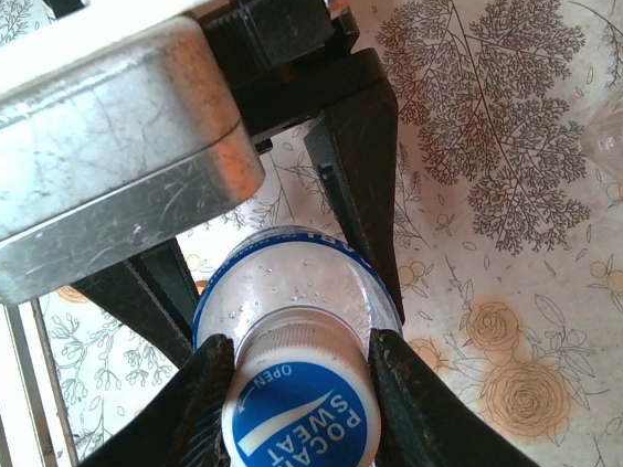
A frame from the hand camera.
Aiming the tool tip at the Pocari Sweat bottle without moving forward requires 0.0 cm to the left and 0.6 cm up.
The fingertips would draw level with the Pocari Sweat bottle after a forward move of 1.2 cm.
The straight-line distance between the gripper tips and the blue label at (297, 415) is 1.6 cm.
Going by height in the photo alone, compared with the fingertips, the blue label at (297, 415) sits lower.
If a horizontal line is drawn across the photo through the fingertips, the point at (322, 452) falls below it.
